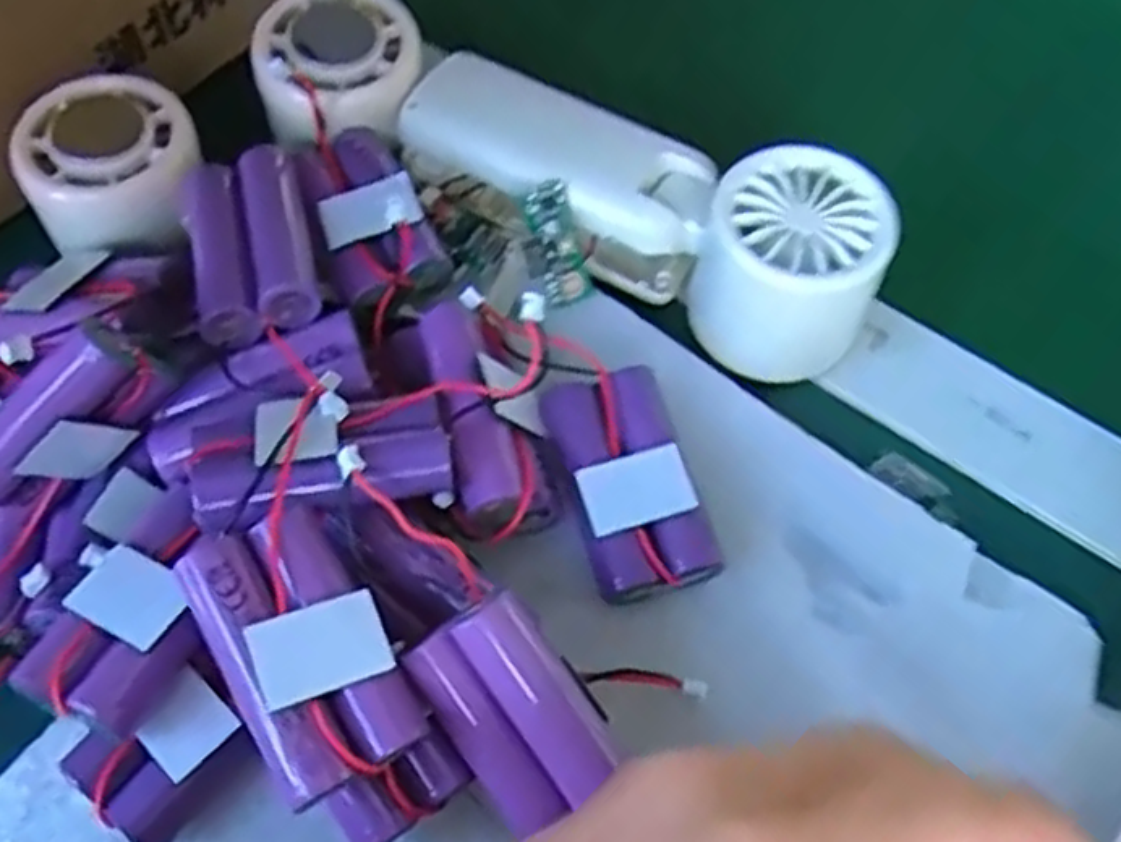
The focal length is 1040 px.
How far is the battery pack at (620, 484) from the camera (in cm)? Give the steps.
Opposite edges: (612, 371), (684, 585)
True span ≈ 6.6 cm
Apparent span = √((684 − 612)² + (585 − 371)²) = 226 px
Depth = focal length × true span ÷ apparent span = 1040 × 6.6 ÷ 226 = 30.4 cm
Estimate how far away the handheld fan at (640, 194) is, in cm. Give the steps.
Opposite edges: (453, 52), (859, 335)
True span ≈ 16.3 cm
Apparent span = √((859 − 453)² + (335 − 52)²) = 495 px
Depth = focal length × true span ÷ apparent span = 1040 × 16.3 ÷ 495 = 34.2 cm
